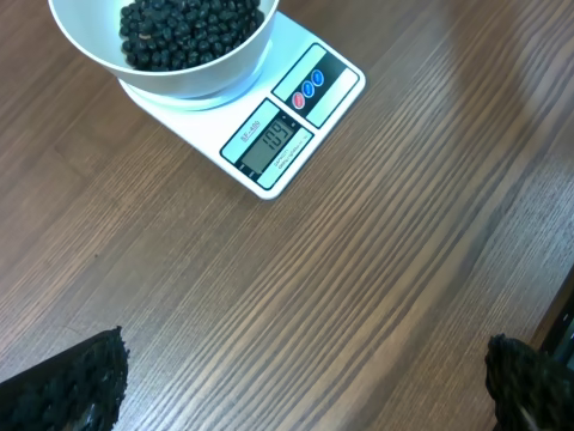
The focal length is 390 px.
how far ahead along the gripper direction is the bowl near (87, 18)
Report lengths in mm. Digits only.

263

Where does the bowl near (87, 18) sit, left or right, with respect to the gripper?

left

